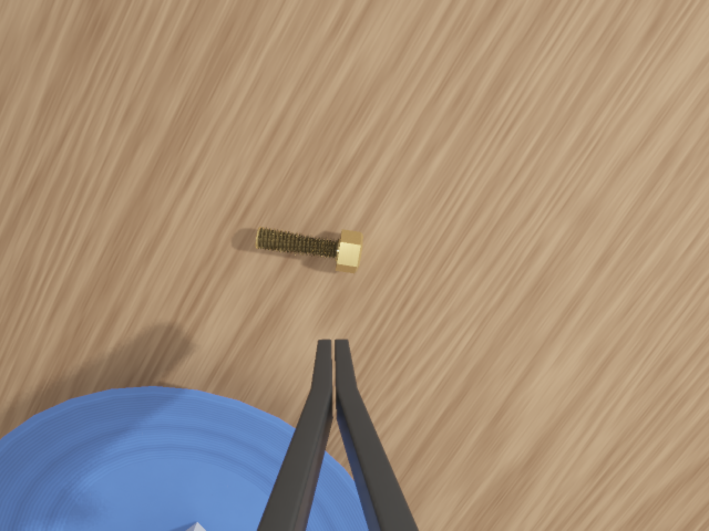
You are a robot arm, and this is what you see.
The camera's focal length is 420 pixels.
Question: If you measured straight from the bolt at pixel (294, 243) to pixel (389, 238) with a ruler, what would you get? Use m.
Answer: ~0.051 m

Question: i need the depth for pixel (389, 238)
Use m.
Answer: I'd estimate 0.221 m.

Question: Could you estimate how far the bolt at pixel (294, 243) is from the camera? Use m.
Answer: 0.205 m or so.

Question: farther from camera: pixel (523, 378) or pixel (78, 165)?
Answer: Pixel (523, 378) is farther.

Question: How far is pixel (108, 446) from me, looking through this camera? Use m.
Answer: I'd estimate 0.225 m.

